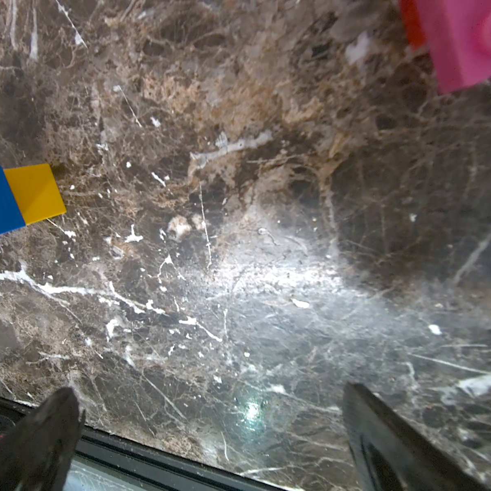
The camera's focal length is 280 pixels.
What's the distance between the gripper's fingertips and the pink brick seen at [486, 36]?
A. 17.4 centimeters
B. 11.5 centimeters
B
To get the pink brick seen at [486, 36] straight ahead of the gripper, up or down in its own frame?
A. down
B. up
B
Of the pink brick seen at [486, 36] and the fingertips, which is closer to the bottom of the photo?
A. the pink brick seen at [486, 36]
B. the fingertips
B
